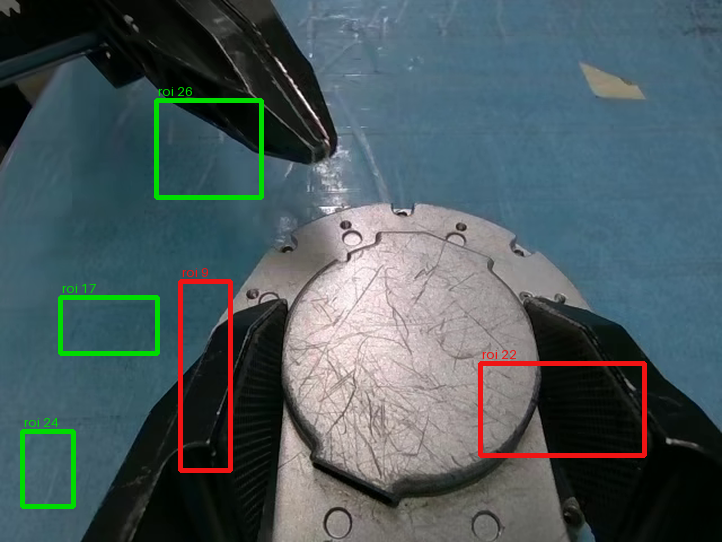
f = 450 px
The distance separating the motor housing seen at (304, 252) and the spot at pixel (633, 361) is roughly 7.2cm.
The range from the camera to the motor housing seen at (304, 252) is 11.0cm.
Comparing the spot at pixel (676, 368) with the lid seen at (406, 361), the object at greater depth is the spot at pixel (676, 368).
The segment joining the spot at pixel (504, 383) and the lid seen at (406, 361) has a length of 1.9cm.
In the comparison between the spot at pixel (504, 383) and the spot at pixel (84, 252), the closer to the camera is the spot at pixel (504, 383).
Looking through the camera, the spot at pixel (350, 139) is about 20.2cm away.
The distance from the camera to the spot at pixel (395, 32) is 25.3cm.
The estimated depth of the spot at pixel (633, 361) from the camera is 7.0cm.
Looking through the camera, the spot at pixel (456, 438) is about 7.7cm away.
